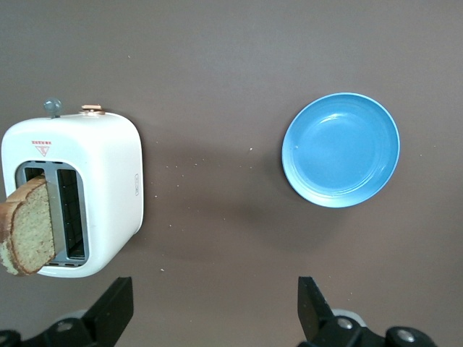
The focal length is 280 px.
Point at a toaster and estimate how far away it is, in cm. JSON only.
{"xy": [85, 152], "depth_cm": 34.6}
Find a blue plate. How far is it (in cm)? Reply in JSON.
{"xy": [341, 144], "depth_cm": 49.0}
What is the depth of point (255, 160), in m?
0.508
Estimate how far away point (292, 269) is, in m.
0.562
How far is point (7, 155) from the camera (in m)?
0.347
